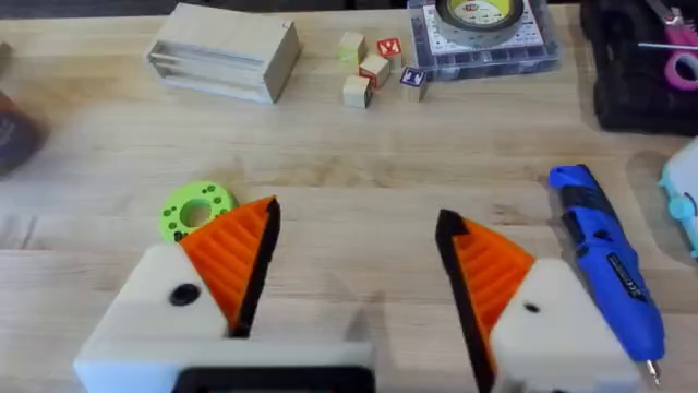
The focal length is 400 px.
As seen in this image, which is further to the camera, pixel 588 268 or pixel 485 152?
pixel 485 152

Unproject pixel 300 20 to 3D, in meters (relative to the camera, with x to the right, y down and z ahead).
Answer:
(-0.084, -0.269, 0.630)

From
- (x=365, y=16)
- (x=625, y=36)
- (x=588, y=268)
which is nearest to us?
(x=588, y=268)

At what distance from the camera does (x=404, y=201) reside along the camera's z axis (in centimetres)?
47.5

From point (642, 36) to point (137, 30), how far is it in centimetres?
72.3

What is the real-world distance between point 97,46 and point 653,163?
81.0cm

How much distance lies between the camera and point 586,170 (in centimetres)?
43.7

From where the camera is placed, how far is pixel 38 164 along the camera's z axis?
542 millimetres

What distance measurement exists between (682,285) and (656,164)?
0.14 m

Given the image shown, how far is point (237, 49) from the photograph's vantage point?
537mm

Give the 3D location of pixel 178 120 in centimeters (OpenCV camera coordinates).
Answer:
(-24.5, -9.8, 55.7)

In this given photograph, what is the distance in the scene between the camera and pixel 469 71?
1.753 ft

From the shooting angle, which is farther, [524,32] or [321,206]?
[524,32]

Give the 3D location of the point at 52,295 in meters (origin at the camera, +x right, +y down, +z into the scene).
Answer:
(-0.345, 0.120, 0.456)

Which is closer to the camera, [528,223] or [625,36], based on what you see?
[528,223]

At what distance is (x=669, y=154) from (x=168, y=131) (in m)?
0.64

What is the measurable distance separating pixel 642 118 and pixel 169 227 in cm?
56.3

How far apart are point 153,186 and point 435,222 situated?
0.36 m

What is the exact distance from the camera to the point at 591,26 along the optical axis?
0.53 m

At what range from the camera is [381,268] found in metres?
0.44

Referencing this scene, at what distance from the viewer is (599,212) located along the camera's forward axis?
1.352 feet

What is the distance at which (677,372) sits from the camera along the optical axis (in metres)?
0.38

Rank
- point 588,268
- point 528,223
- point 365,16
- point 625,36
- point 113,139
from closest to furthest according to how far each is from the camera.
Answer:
point 588,268 < point 528,223 < point 625,36 < point 113,139 < point 365,16
